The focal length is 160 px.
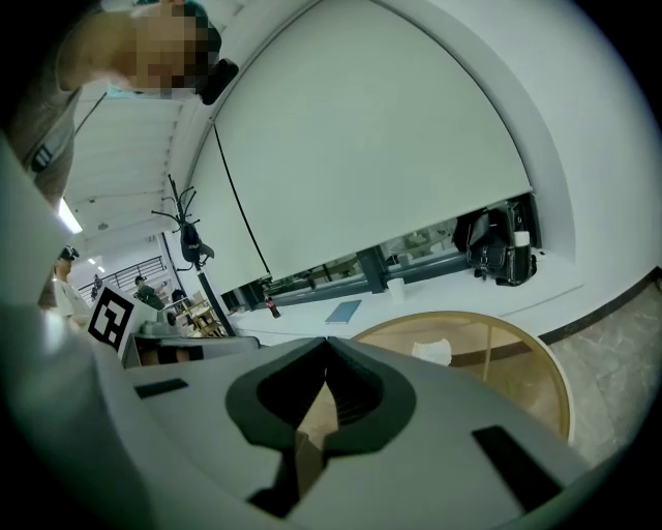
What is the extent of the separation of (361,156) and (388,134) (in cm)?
16.4

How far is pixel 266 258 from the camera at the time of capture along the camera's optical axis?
49.86 inches

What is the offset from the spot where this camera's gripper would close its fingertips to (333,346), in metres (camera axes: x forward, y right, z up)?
(-0.015, 0.010, 0.001)

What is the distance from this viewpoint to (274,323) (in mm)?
1202

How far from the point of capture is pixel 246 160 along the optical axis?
3.392 ft

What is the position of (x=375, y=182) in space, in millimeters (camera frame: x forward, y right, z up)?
(669, 224, 381)

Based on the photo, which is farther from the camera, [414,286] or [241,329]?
[241,329]

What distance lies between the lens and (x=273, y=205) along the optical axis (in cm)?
103.6

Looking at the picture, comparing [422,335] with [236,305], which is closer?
[422,335]

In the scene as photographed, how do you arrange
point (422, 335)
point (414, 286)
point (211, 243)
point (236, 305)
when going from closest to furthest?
point (422, 335) → point (414, 286) → point (211, 243) → point (236, 305)

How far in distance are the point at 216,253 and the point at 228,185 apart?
97.0 centimetres

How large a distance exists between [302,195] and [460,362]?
1.010 metres

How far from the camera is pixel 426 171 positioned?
543mm

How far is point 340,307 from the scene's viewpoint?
0.933 metres

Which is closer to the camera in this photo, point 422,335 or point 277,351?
point 277,351

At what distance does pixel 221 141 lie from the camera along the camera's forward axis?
112.5 centimetres

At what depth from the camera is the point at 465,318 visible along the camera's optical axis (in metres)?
0.354

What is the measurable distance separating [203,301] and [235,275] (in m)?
0.969

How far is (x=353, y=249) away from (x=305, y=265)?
37.4 centimetres

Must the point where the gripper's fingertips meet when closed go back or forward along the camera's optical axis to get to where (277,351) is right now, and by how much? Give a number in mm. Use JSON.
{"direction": "back", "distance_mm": 28}

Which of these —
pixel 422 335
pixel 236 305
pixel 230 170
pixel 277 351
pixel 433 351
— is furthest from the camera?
pixel 236 305

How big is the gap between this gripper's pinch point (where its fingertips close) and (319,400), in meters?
0.415

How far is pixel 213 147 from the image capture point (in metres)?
1.217

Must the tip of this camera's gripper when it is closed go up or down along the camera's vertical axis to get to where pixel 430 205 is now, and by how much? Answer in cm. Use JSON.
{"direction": "up", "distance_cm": 30.6}

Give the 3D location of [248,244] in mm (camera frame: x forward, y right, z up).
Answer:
(1344, -731, 175)

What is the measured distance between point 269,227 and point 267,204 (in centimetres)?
17.0

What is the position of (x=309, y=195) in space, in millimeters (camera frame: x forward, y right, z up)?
(868, -108, 402)
